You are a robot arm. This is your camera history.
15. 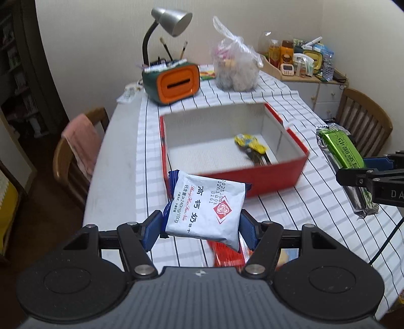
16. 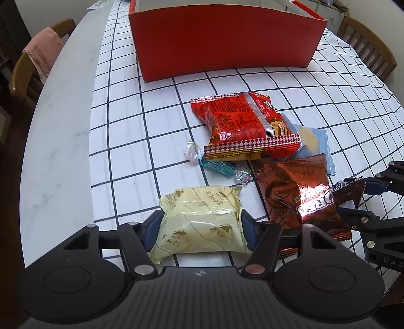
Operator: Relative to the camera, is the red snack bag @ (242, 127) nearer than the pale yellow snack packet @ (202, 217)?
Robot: No
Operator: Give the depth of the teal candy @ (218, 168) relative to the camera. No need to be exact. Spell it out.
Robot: Eighteen centimetres
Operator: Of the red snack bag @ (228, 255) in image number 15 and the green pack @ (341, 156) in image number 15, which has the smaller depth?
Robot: The green pack
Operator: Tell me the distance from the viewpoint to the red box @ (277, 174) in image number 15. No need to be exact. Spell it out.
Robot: Thirty-three centimetres
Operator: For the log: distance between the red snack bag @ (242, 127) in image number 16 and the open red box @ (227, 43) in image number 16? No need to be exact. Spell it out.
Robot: Thirteen centimetres
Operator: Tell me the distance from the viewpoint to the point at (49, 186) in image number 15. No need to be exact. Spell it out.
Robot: One hundred forty-five centimetres
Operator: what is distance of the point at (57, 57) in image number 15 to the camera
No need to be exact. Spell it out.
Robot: Seventy-two centimetres
